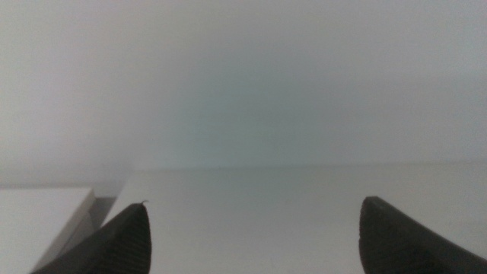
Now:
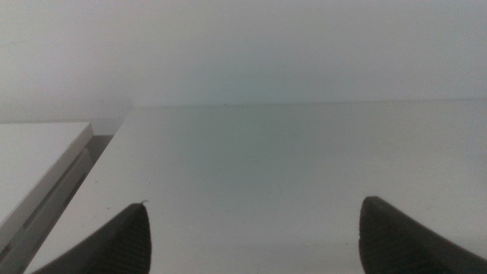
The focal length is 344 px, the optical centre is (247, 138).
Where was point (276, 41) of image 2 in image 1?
[267, 111]
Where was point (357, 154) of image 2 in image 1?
[343, 220]
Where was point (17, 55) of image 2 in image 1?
[27, 125]
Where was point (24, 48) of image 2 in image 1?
[34, 119]
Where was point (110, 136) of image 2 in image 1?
[113, 198]
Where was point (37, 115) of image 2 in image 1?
[42, 179]
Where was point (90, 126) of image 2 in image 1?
[92, 192]
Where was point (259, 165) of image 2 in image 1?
[252, 232]
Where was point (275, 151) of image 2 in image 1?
[267, 217]
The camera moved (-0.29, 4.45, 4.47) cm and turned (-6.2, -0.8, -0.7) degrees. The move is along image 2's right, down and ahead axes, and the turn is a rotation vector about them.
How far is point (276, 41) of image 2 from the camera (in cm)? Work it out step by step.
In image 1: (267, 111)
Lens distortion: small
With the camera's turn undone = (267, 111) rotated by (6.2, 0.8, 0.7) degrees = (273, 73)
Parallax in y = 73 - 41 = 32 px
Pixels from centre = 73 - 138 = -65 px
Depth = (focal length * move down - pixels from centre * move ahead) / parallax = (344 * 4.45 - (-65) * 4.47) / 32 = (1530.8 - (-290.55)) / 32 = 1821.35 / 32 = 56.9 cm
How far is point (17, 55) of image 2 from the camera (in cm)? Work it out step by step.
In image 1: (27, 125)
Lens distortion: small
With the camera's turn undone = (27, 125) rotated by (6.2, 0.8, 0.7) degrees = (32, 85)
Parallax in y = 85 - 55 = 30 px
Pixels from centre = 85 - 138 = -53 px
Depth = (focal length * move down - pixels from centre * move ahead) / parallax = (344 * 4.45 - (-53) * 4.47) / 30 = (1530.8 - (-236.91)) / 30 = 1767.71 / 30 = 58.9 cm
